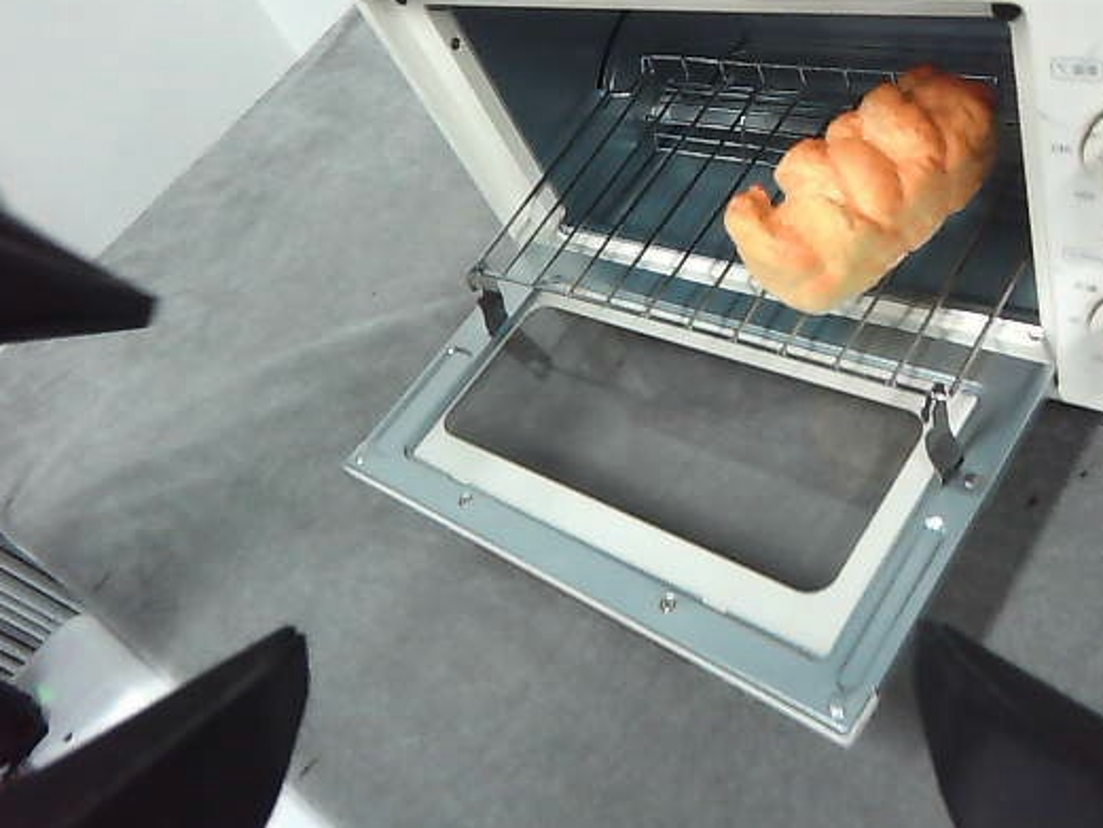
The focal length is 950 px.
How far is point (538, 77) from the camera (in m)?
0.48
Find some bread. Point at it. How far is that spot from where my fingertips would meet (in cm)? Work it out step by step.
Where the fingertips would meet: pixel (617, 654), depth ≈ 12.3 cm
Bread: pixel (873, 185), depth ≈ 34.0 cm
Ahead = object depth − fingertip depth = 34.0 − 12.3 = 21.7 cm
Right of the fingertips ≈ 9.3 cm
Down from the fingertips ≈ -11.5 cm
Straight-line distance = √(ahead² + right² + down²) = √(21.7² + 9.3² + (-11.5)²) = 26.3 cm
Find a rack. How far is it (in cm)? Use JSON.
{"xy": [619, 227], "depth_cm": 47.2}
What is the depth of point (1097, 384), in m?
0.35
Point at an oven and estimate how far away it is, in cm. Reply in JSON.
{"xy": [754, 479], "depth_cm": 43.6}
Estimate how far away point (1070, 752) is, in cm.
8.6
